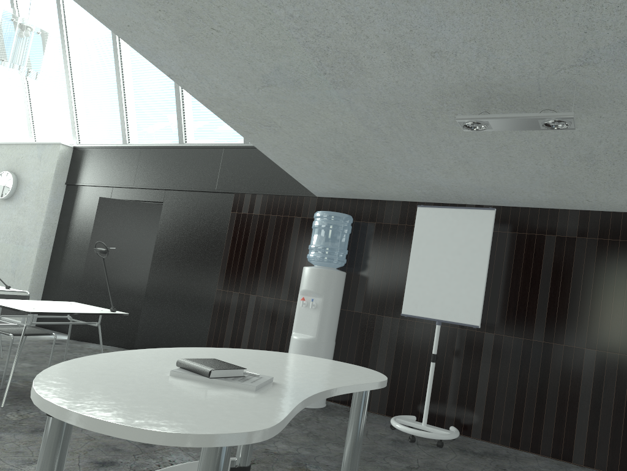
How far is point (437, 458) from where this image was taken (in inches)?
153

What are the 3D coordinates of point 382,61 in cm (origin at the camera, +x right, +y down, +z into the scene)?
(38, -95, 298)

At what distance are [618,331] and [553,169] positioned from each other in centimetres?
142

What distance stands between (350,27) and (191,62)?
3.89 ft

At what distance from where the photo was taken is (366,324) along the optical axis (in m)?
5.16

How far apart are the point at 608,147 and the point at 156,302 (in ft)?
16.4

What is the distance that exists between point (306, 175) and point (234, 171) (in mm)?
1445

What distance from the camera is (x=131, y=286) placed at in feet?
21.9

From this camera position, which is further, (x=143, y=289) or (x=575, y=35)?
(x=143, y=289)

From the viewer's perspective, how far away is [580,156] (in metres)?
3.54

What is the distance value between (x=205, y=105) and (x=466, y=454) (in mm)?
3262

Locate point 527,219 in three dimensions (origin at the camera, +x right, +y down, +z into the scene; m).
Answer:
(1.82, -0.13, 4.62)

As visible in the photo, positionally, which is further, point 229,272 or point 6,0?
point 6,0

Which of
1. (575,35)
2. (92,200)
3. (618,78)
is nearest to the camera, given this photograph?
(575,35)

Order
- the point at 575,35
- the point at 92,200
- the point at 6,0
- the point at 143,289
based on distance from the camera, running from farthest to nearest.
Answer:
the point at 6,0
the point at 92,200
the point at 143,289
the point at 575,35

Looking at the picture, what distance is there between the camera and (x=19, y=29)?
11.8 feet

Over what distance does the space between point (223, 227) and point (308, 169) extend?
1685mm

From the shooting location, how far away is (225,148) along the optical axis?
6348 mm

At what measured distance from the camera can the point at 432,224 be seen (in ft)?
15.1

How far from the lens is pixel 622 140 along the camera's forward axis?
3.24 m

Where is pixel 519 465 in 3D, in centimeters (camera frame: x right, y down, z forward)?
(151, 169, 399)

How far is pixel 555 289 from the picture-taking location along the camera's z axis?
4.44 metres

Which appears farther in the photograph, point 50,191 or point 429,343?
point 50,191
